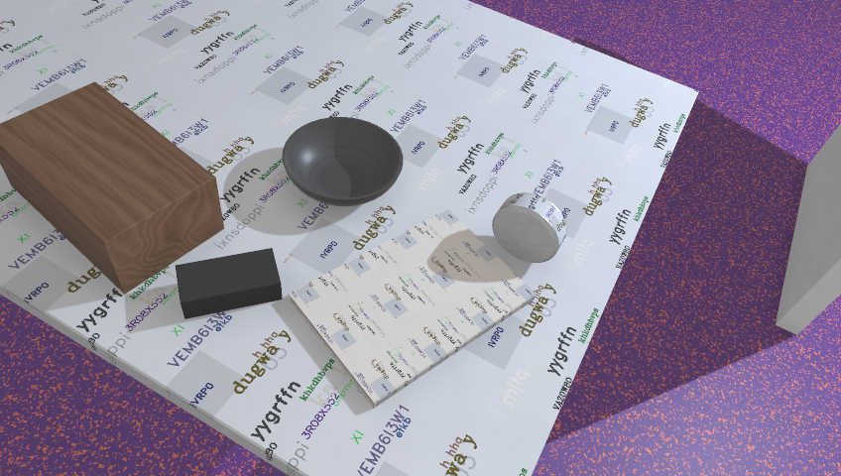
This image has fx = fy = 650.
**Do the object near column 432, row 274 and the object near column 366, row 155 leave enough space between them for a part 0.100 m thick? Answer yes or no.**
no

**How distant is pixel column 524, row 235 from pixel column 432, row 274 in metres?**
0.117

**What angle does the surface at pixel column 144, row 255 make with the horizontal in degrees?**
90

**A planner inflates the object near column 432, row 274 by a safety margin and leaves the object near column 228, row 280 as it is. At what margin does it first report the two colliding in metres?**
0.007

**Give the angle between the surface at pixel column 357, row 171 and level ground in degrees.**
1

